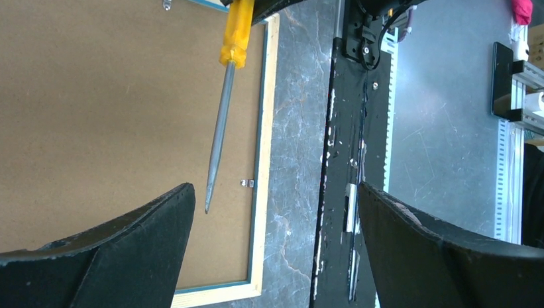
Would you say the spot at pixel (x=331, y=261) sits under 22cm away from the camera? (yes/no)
No
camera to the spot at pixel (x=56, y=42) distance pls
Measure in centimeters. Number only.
25.3
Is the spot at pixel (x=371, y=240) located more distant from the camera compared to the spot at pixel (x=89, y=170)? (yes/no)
No
